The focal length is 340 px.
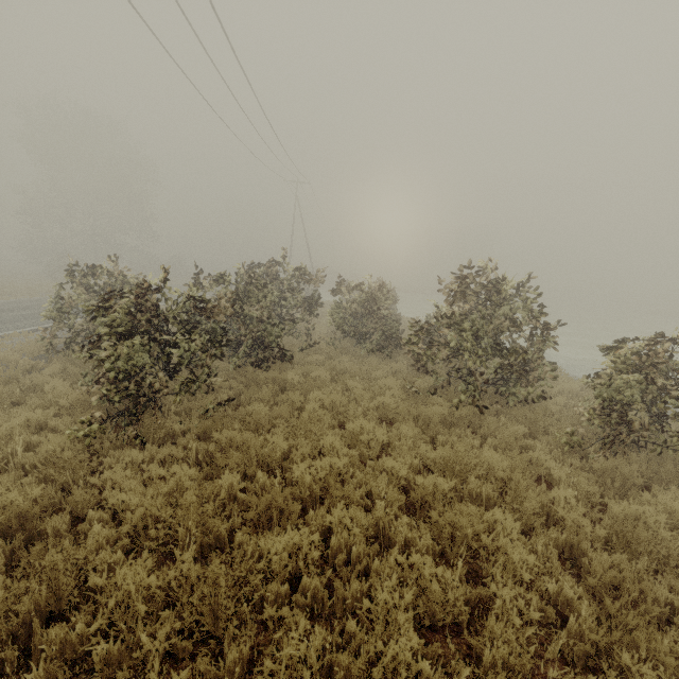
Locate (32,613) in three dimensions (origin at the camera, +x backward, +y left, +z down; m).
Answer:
(-2.98, 2.70, 2.41)

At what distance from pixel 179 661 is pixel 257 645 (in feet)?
2.22

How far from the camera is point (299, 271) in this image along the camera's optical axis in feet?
38.1

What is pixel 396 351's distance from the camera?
13.2m

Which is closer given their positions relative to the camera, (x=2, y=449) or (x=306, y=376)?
(x=2, y=449)

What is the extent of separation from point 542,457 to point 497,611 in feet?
12.3

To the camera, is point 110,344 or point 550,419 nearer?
point 110,344

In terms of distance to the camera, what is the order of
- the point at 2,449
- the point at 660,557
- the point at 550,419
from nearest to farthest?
1. the point at 660,557
2. the point at 2,449
3. the point at 550,419

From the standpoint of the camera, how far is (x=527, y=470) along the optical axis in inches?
217

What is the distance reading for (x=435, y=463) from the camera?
6480mm

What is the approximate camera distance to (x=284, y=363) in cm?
1073

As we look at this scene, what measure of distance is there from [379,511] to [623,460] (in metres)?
4.39

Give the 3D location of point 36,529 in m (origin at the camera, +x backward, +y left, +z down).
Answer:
(-4.16, 3.72, 2.34)

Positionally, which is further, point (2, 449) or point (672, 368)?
point (672, 368)

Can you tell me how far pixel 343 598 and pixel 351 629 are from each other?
32 centimetres

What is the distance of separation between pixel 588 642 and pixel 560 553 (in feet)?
5.37

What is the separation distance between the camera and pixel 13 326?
43.7 ft

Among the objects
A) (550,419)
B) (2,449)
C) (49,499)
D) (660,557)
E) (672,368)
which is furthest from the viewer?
(550,419)

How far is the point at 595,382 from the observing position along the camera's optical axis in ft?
20.6

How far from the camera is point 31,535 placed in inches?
163
